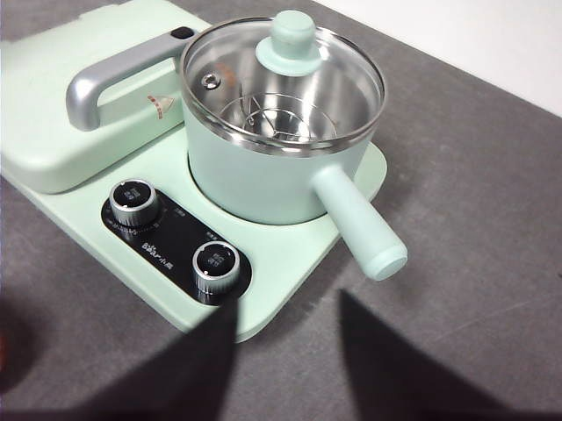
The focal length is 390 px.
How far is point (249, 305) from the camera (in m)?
0.283
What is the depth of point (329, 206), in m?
0.280
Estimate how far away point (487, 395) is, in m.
0.323
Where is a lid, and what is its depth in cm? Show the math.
Position in the image: (279, 85)
Edge pixels: (184, 98), (380, 72)
Apparent size = sqrt((380 - 184)^2 + (98 - 72)^2) = 198 px
Actual size ≈ 14.9 cm
Distance = focal length * actual size / apparent size = 390 * 14.9 / 198 = 29.3 cm
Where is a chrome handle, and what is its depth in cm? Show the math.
Position in the image: (97, 78)
Edge pixels: (68, 117), (161, 35)
Apparent size = sqrt((161 - 68)^2 + (117 - 35)^2) = 124 px
Actual size ≈ 10.3 cm
Distance = focal length * actual size / apparent size = 390 * 10.3 / 124 = 32.4 cm
